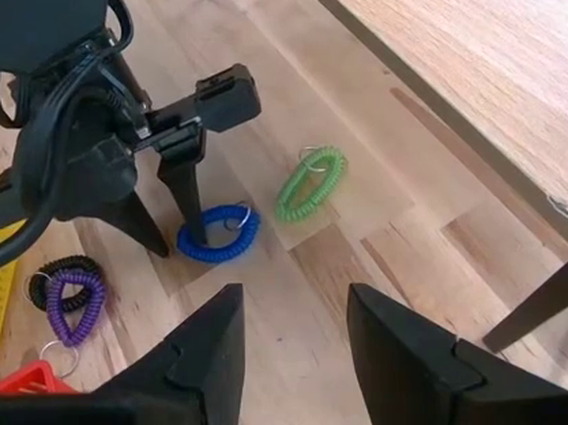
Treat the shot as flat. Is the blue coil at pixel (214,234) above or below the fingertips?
above
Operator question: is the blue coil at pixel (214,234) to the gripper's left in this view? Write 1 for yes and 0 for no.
1
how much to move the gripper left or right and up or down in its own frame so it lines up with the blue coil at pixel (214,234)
left: 4.6cm and down: 6.6cm
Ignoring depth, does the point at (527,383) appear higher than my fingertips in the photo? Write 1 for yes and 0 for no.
0
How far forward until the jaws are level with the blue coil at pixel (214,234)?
~20.5cm
